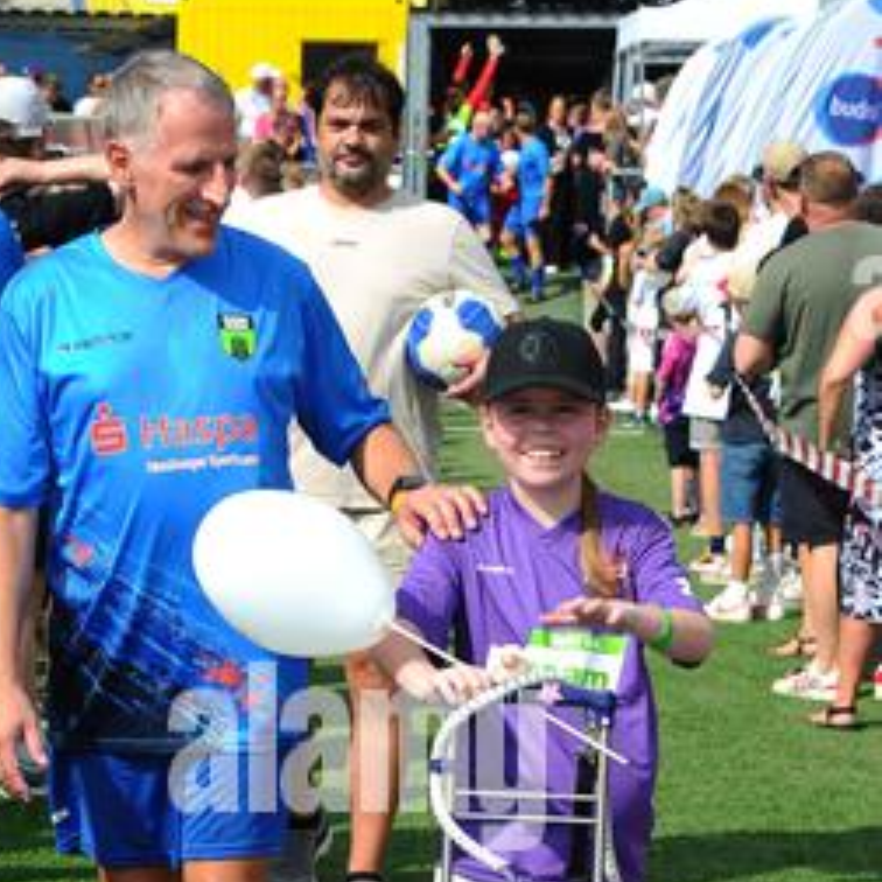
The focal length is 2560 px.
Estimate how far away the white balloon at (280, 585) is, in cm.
387.7
